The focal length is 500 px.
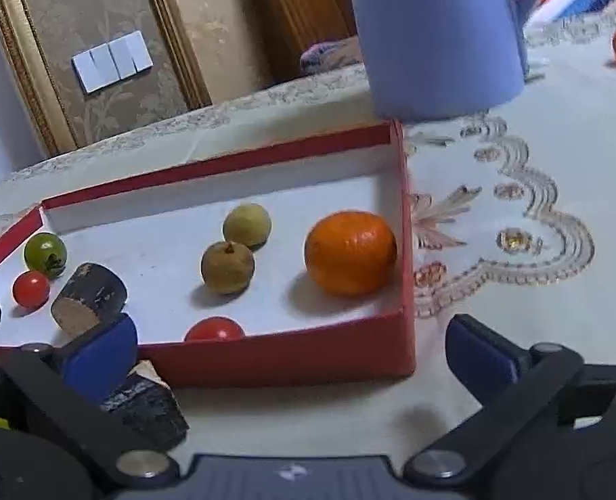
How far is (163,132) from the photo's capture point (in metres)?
0.644

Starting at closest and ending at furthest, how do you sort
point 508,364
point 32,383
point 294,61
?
point 32,383 → point 508,364 → point 294,61

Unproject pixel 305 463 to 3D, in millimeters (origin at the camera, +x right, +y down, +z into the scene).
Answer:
(0, 28, 61)

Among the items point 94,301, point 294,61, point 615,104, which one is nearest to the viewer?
point 94,301

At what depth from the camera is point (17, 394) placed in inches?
3.00

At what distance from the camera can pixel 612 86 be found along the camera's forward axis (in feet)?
1.196

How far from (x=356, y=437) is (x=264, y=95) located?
0.565m

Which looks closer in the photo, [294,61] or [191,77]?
[191,77]

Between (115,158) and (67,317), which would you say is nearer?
(67,317)

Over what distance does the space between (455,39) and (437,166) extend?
0.129 m

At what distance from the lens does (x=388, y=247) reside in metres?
0.230

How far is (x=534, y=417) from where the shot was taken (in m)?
0.070

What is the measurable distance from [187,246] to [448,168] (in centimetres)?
18.3

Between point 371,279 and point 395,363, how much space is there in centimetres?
5.2

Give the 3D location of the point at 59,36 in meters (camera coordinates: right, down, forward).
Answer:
(-0.535, -0.447, 0.918)

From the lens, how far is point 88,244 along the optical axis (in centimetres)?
38.2

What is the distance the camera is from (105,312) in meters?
0.264

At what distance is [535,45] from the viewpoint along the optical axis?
52.5cm

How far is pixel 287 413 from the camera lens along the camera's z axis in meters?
0.192

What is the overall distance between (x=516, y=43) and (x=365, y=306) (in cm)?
31.7

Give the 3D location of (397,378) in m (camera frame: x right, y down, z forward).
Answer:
(0.035, 0.051, 0.191)

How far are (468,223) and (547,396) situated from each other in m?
0.201

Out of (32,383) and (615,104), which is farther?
(615,104)
